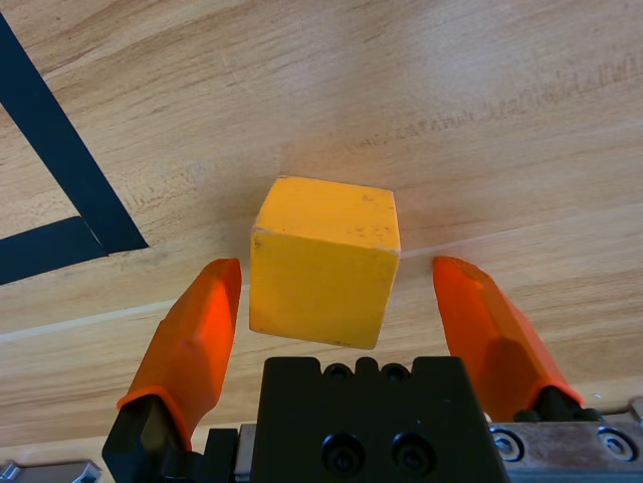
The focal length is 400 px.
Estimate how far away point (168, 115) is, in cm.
12.9
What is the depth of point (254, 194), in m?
0.142
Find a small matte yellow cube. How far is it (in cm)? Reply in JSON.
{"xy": [325, 246], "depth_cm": 10.3}
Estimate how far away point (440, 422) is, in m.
0.069
